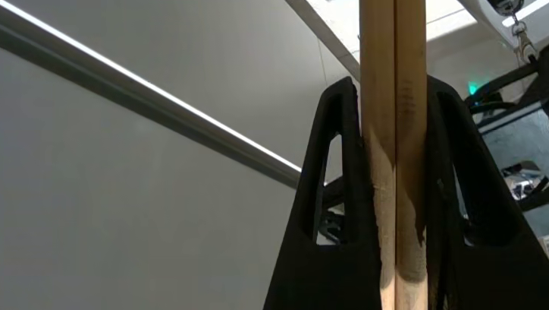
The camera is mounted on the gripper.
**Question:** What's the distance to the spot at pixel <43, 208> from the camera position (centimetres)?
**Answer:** 33.8 centimetres

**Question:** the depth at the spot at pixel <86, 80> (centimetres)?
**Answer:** 40.8 centimetres

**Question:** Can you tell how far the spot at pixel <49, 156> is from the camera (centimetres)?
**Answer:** 35.7 centimetres

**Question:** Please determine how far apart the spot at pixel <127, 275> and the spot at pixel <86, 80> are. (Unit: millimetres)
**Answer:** 155 millimetres

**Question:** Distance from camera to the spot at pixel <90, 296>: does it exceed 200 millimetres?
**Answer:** yes

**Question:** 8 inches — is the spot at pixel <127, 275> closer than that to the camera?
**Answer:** no

